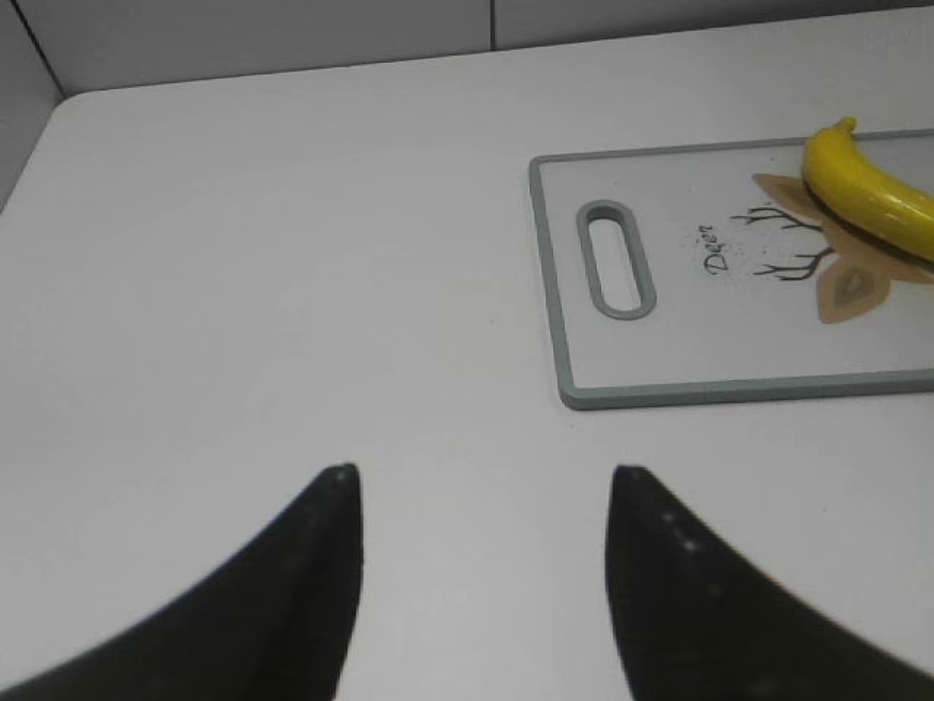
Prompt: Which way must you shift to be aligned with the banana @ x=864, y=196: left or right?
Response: Right.

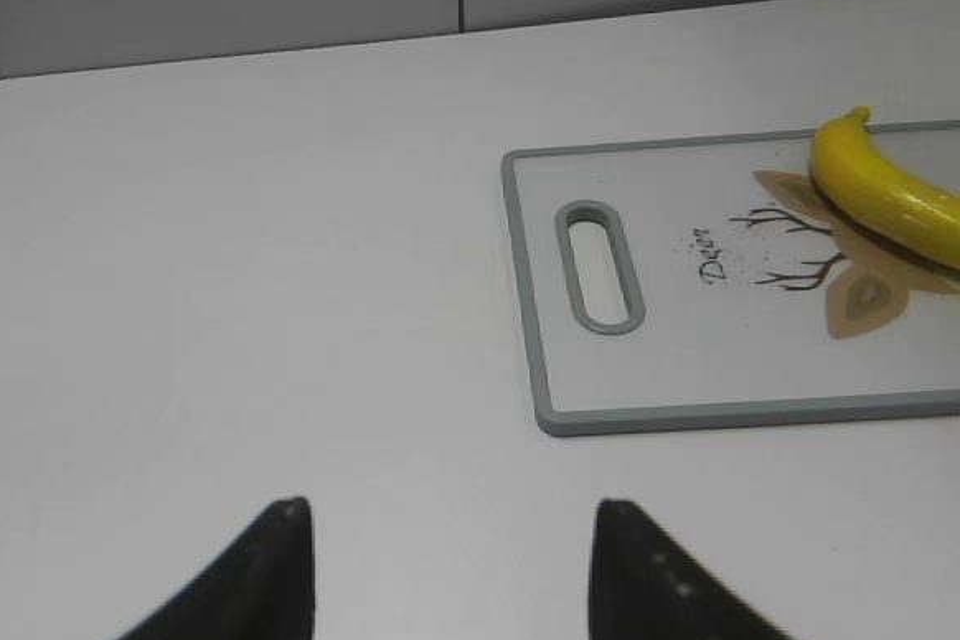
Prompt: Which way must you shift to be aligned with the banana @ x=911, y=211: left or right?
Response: Right.

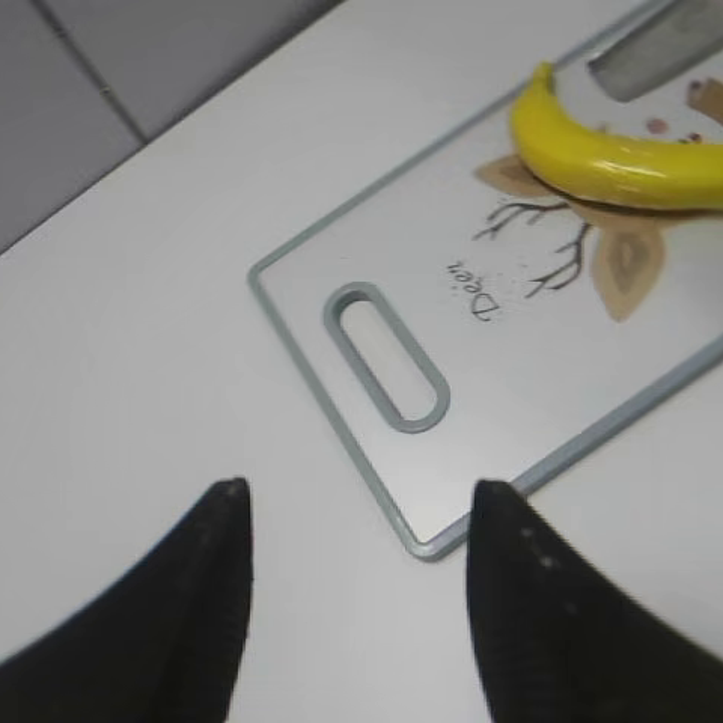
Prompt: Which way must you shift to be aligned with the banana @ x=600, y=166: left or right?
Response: Right.

